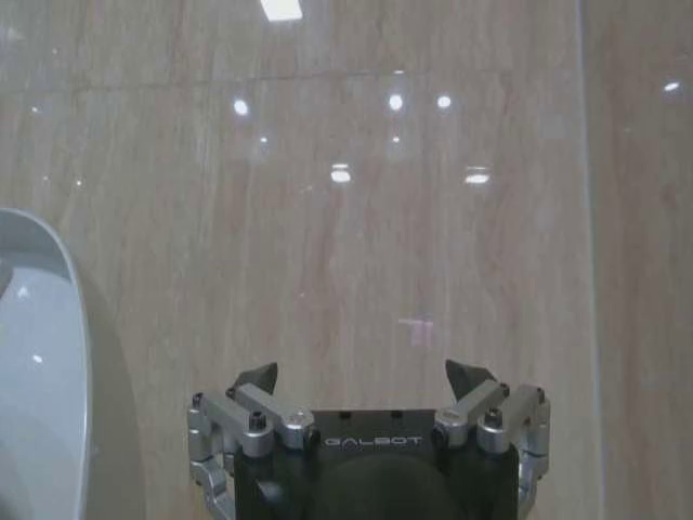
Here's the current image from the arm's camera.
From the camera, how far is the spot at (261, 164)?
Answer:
Approximately 16.9 in.
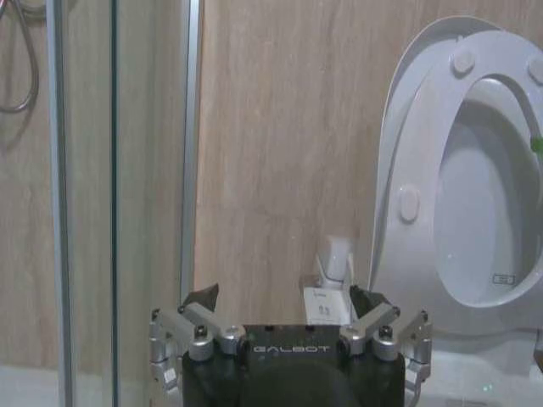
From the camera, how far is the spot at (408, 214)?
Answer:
Approximately 15.3 in.
